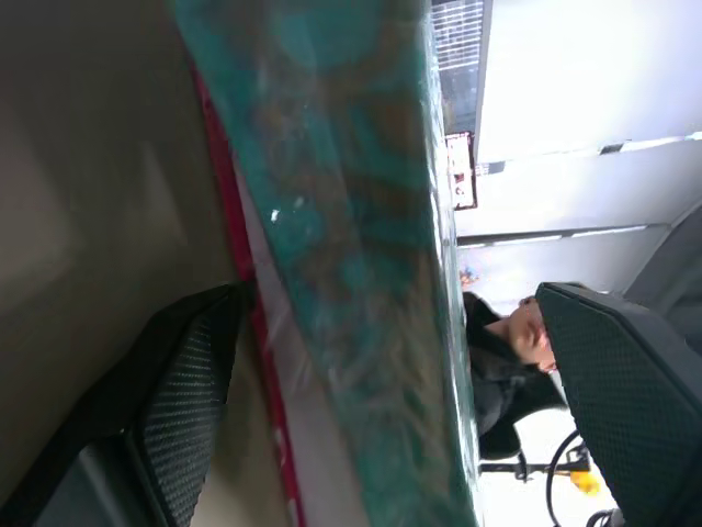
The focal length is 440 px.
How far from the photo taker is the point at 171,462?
0.065 meters

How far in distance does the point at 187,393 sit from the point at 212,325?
1.3 cm

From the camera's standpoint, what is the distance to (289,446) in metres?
0.117

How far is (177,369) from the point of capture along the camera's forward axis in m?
0.068

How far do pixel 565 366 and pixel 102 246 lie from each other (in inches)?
3.73

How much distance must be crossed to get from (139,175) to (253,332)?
4.6 centimetres

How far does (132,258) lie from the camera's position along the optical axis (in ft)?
0.270

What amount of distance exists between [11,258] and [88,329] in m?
0.017

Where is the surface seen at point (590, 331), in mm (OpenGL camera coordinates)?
(45, -12, -81)

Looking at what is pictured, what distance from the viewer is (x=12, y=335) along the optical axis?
6.3cm

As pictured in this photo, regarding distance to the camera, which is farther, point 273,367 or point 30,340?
point 273,367

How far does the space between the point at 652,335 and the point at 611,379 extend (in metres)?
0.011

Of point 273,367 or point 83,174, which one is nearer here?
point 83,174

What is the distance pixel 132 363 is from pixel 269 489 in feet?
0.245

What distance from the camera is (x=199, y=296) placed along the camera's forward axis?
0.081 metres

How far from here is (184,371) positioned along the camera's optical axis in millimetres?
70

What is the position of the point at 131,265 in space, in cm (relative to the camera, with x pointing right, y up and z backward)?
(-4.2, 0.0, -8.2)

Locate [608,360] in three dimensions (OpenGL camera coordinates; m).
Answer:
(0.045, -0.017, -0.075)

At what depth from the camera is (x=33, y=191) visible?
6.6cm

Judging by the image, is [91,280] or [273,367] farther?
[273,367]

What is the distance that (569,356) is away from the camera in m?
0.090
